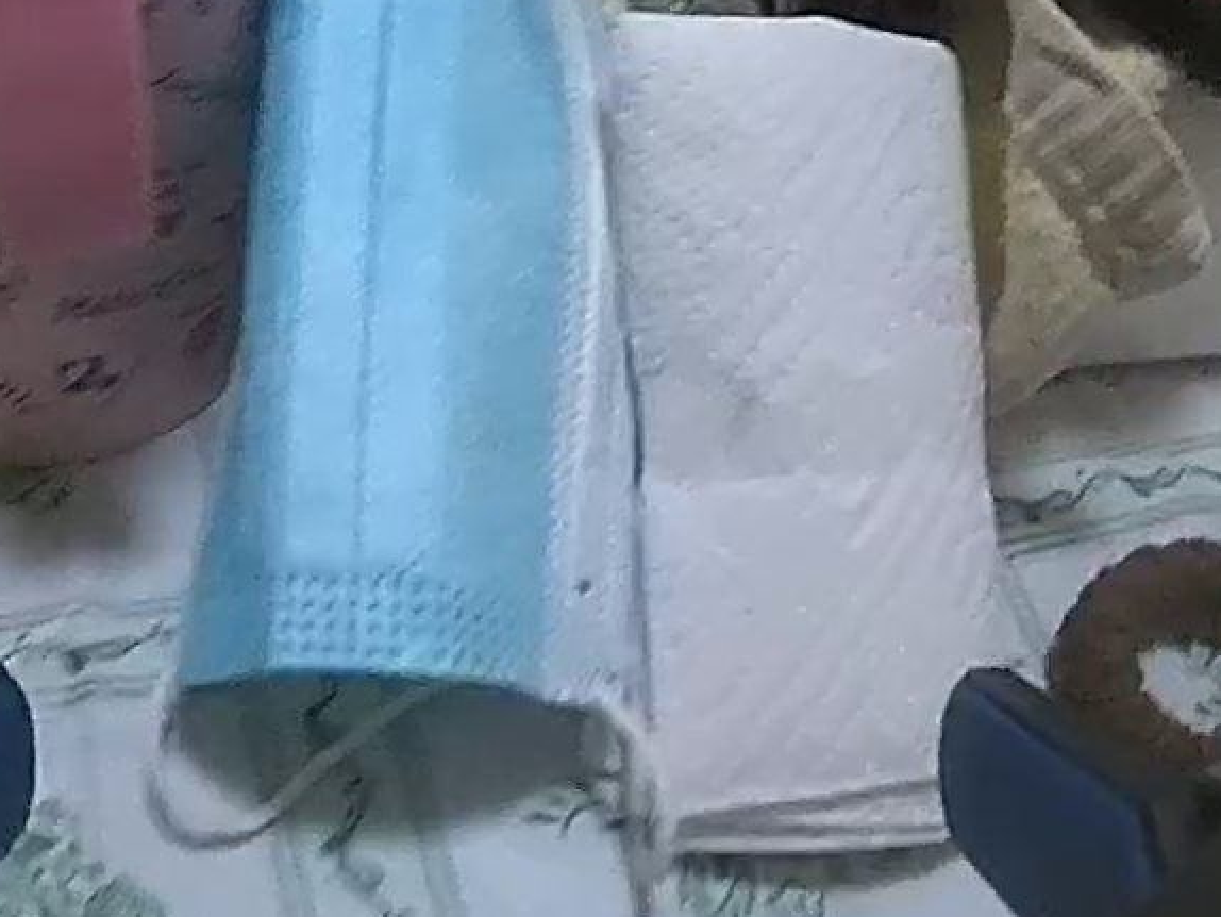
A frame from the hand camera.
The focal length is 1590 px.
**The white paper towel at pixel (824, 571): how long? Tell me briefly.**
A ruler laid along the white paper towel at pixel (824, 571) would read about 0.117 m.

